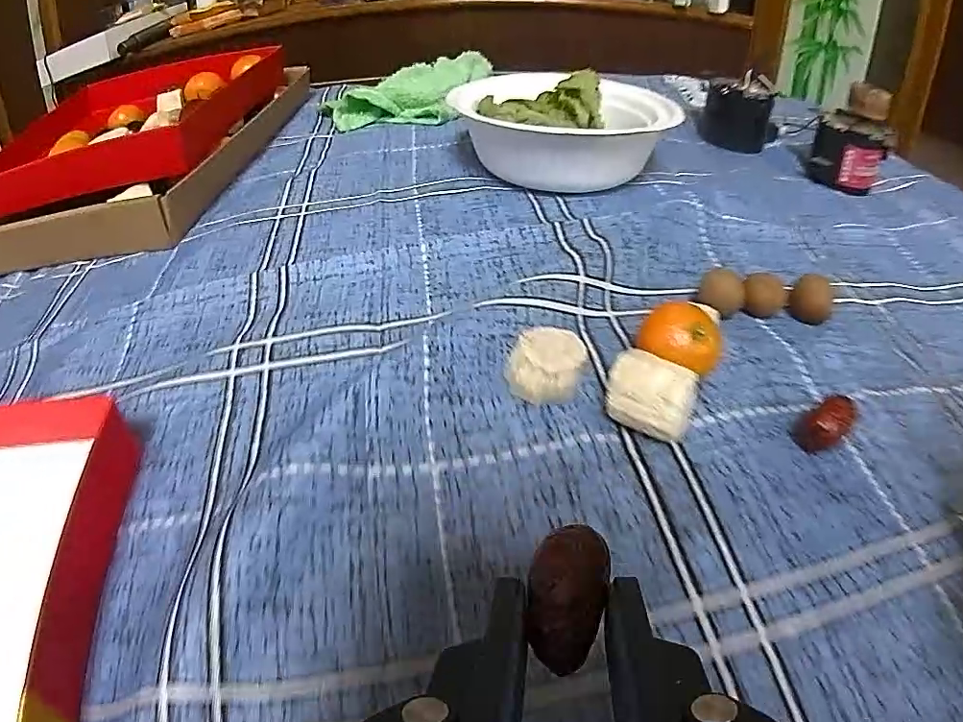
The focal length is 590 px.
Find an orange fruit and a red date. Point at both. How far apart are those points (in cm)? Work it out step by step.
Orange fruit: pixel (680, 332), depth ≈ 21.3 cm
Red date: pixel (824, 427), depth ≈ 20.0 cm
Offset across the image ≈ 6.2 cm
Depth offset = 21.3 − 20.0 = 1.3 cm
Total distance = √(offset across the image² + depth offset²) = √(6.2² + 1.3²) = 6.3 cm
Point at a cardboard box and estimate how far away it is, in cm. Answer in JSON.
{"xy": [104, 228], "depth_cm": 27.9}
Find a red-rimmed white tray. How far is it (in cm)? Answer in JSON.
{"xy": [50, 501], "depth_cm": 16.5}
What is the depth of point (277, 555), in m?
0.16
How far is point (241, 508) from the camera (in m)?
0.17
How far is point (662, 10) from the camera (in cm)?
61.0
